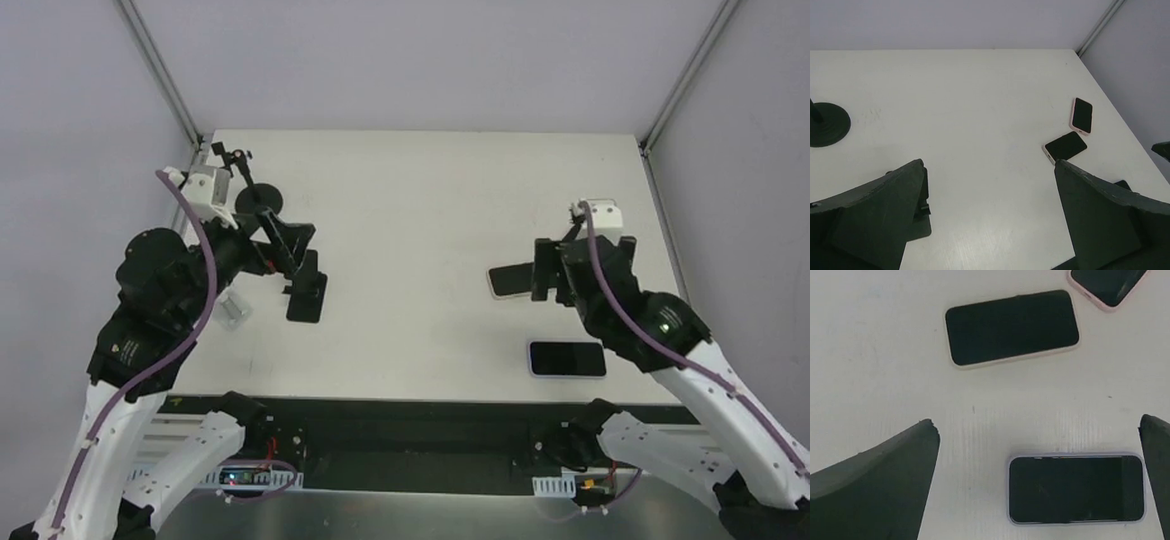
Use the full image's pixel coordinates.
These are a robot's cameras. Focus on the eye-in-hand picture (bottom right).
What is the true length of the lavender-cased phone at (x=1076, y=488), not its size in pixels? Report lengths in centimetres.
14.7 cm
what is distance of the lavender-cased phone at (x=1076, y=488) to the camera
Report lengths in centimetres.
37.6 cm
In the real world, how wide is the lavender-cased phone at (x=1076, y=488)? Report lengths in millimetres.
70 mm
